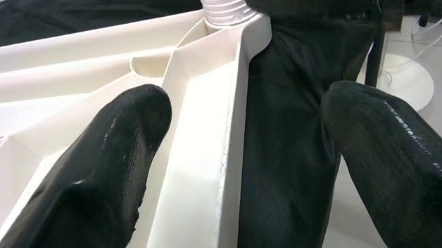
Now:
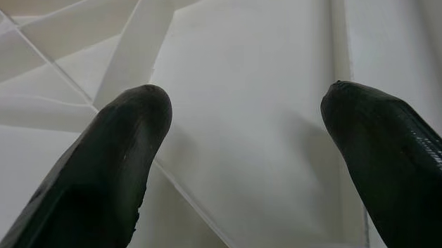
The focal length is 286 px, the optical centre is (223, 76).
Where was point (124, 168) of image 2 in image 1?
on the gripper
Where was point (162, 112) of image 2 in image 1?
on the gripper
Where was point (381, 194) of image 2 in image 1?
on the gripper
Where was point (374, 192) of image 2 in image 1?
on the gripper
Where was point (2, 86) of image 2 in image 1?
out of view
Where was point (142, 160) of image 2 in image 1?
on the gripper
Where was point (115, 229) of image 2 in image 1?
on the gripper
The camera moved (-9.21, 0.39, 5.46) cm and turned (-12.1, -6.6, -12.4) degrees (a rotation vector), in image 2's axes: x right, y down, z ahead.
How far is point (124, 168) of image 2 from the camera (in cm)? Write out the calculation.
Match in image 1: it moves with the camera, so can't triangulate
Depth: about 6.4 cm
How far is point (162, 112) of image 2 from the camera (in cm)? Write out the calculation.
Match in image 1: it moves with the camera, so can't triangulate
Depth: about 9.3 cm
